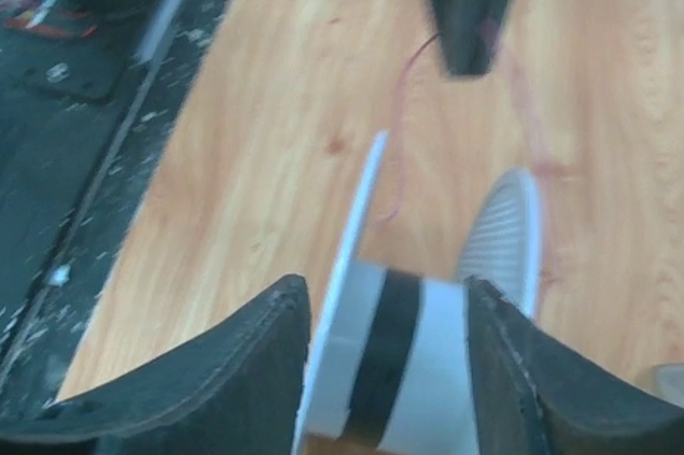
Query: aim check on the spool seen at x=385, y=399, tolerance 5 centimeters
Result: no
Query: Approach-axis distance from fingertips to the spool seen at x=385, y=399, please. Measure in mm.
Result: 27 millimeters ahead.
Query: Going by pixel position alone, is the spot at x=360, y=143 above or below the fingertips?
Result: The spot at x=360, y=143 appears above the fingertips in the picture.
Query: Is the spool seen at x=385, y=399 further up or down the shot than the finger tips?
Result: In the shot, the spool seen at x=385, y=399 appears further down.
